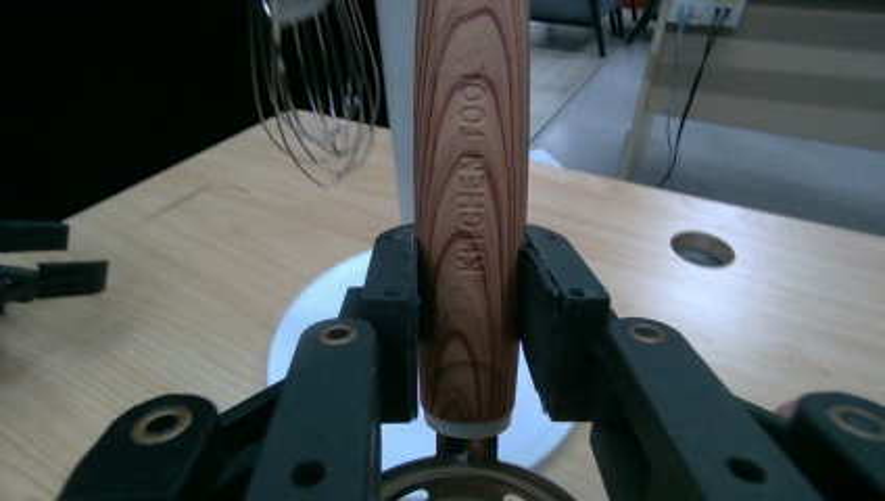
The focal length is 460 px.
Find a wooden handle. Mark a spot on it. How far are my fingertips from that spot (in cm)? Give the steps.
Where the fingertips would meet: pixel (477, 276), depth ≈ 11.2 cm
Wooden handle: pixel (470, 67), depth ≈ 8.4 cm
Ahead = object depth - fingertip depth = 8.4 - 11.2 = -2.8 cm
Right of the fingertips ≈ -0.3 cm
Down from the fingertips ≈ -4.1 cm
Straight-line distance = sqrt(ahead^2 + right^2 + down^2) = sqrt((-2.8)^2 + (-0.3)^2 + (-4.1)^2) = 5.0 cm
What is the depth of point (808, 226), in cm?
40.4
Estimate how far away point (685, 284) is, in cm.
35.1
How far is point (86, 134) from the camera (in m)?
1.014
